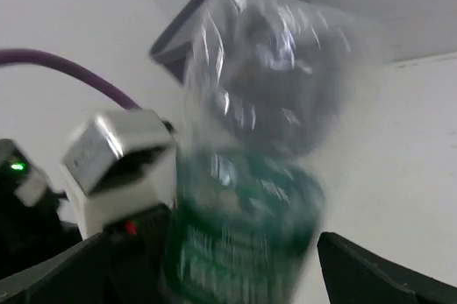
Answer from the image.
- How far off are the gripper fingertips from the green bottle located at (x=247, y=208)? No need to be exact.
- 1 in
